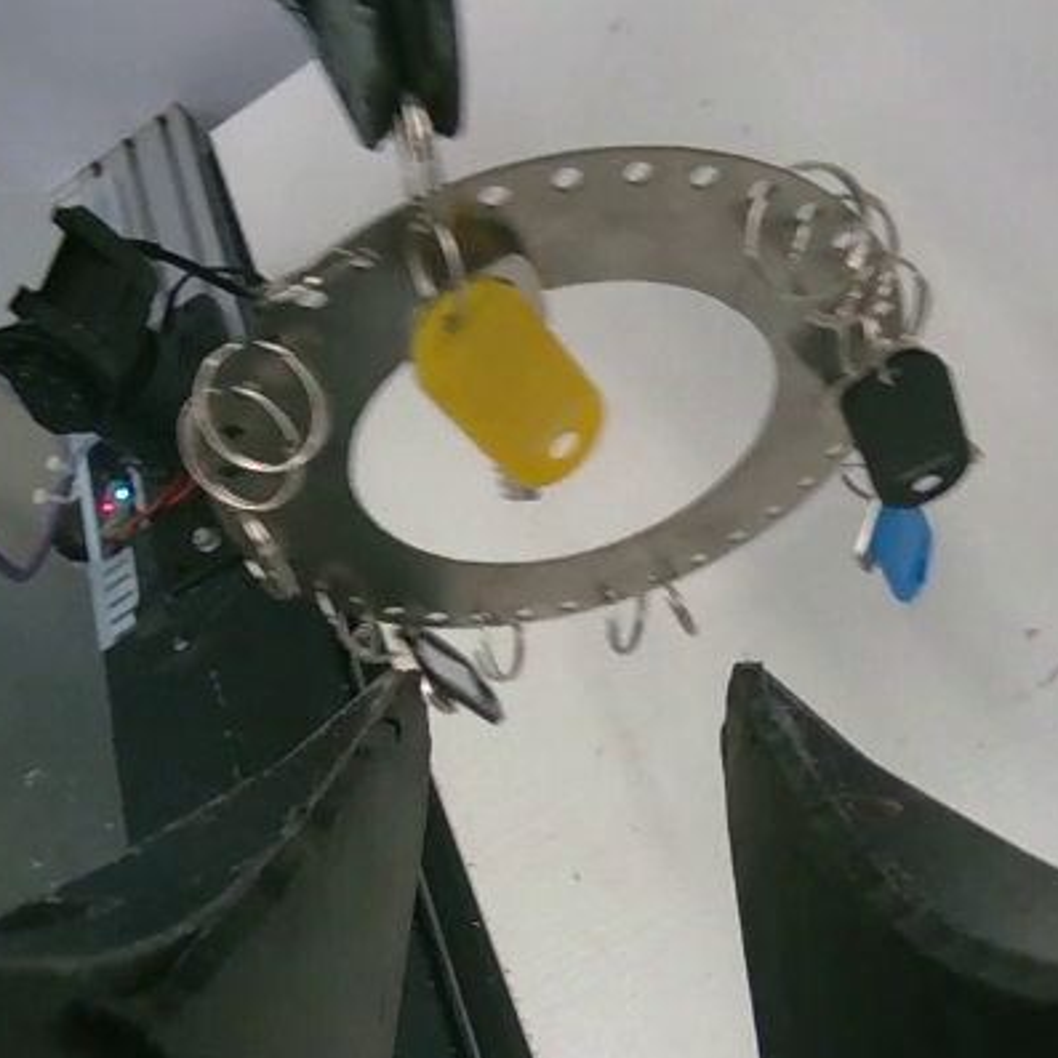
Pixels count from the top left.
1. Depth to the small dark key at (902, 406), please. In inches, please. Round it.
About 8 in from the camera.
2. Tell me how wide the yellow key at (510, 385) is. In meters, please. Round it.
Just about 0.02 m.
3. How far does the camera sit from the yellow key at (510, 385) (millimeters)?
I'd say 188 mm.
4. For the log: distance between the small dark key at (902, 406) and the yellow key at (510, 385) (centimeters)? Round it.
About 8 cm, straight-line.
